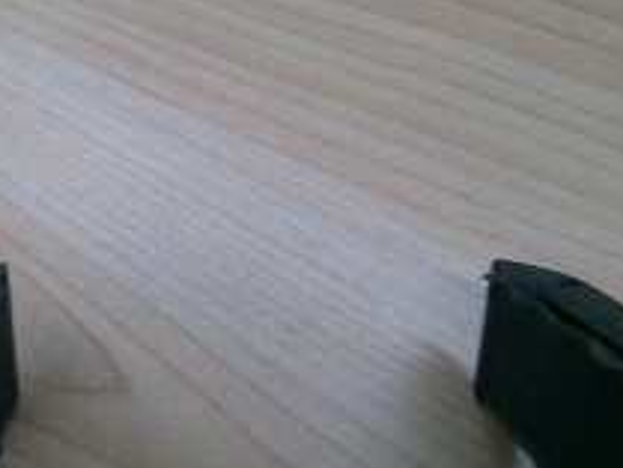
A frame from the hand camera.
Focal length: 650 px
I'd like to know the distance between the spot at pixel [496, 317] and the spot at pixel [90, 16]. Answer in m. Use a full sentence. Answer: The distance separating the spot at pixel [496, 317] and the spot at pixel [90, 16] is roughly 0.110 m.
How much distance separates the camera from the spot at pixel [472, 141]? Answer in m. Use a full sentence. Answer: The distance from the camera to the spot at pixel [472, 141] is 0.140 m.
In three-dimensional space, how far apart are the spot at pixel [308, 162] and the spot at pixel [424, 1]? Answer in m. Use a full sentence. Answer: Going straight from the spot at pixel [308, 162] to the spot at pixel [424, 1] covers 0.057 m.
Find the distance between the spot at pixel [90, 16] and the camera. Answer in m. Tell me briefly. Answer: The spot at pixel [90, 16] sits 0.144 m from the camera.
